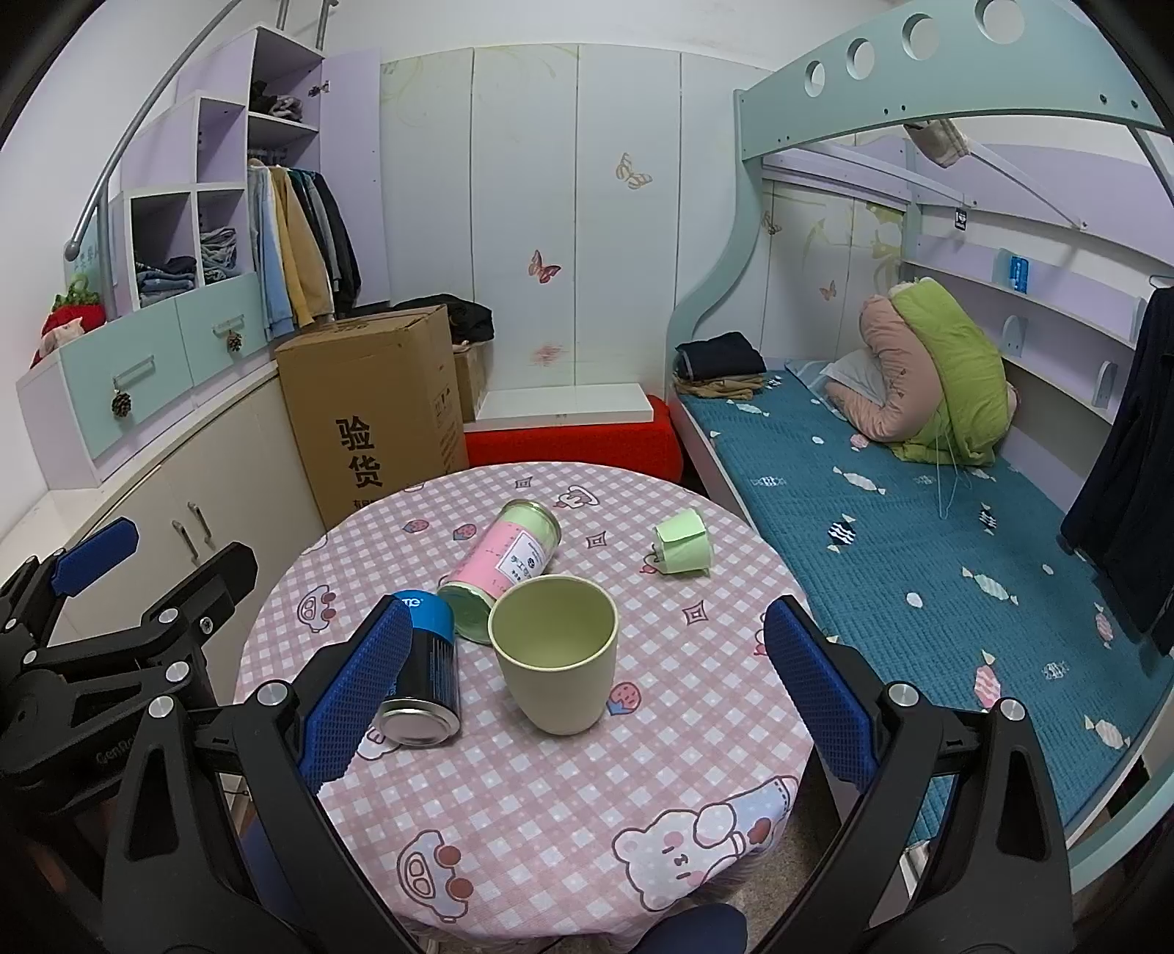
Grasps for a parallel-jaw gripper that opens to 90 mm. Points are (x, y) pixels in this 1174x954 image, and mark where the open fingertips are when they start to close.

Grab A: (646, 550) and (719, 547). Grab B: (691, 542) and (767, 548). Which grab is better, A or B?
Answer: A

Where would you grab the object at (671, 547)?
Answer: [[644, 544], [723, 553]]

